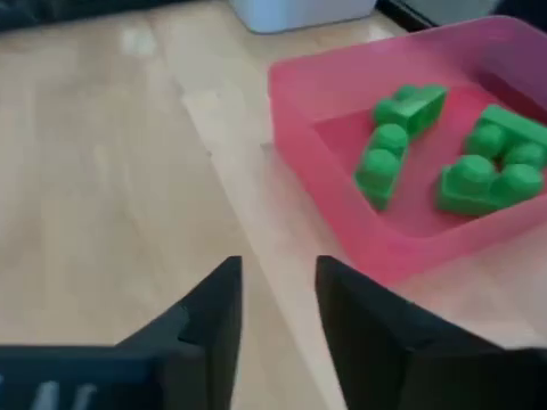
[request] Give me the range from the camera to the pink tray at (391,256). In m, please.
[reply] 0.214 m
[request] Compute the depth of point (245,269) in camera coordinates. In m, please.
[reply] 0.246 m
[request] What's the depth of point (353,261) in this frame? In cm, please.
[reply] 25.3 cm
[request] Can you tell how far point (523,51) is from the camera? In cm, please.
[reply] 34.8 cm
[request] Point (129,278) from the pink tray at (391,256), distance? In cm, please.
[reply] 16.3 cm
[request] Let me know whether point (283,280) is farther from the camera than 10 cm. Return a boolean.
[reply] true
